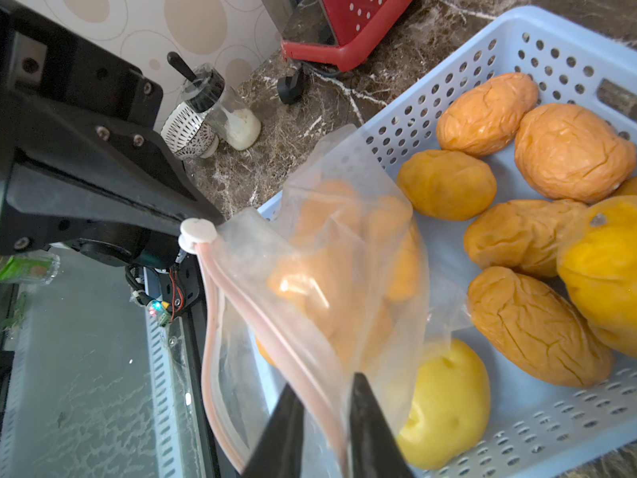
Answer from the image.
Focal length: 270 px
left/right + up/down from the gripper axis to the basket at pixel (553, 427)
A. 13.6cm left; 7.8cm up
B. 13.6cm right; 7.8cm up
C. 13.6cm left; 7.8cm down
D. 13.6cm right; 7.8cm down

D

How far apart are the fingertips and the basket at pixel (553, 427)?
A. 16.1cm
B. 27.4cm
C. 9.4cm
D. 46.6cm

A

